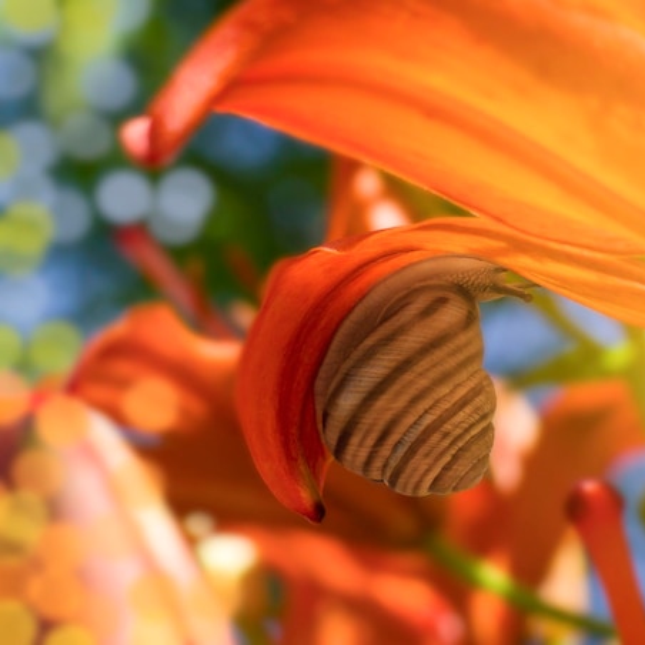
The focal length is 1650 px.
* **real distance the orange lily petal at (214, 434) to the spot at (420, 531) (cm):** 2.7
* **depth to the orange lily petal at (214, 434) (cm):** 19.4
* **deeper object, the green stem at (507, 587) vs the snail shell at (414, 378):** green stem
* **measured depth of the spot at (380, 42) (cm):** 12.3
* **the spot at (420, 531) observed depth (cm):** 19.7
